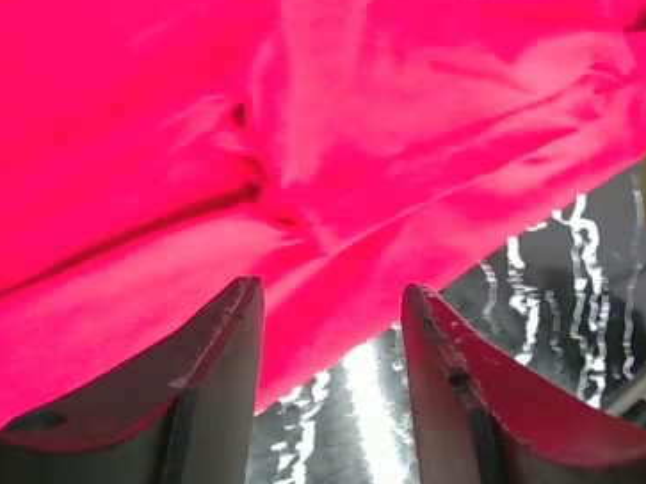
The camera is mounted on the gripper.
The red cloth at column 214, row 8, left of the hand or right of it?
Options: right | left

left

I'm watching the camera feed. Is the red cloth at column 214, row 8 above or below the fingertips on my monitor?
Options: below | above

above

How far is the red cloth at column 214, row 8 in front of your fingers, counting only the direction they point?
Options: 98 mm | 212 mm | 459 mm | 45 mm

98 mm

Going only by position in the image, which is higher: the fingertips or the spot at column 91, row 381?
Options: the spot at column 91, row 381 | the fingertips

the fingertips

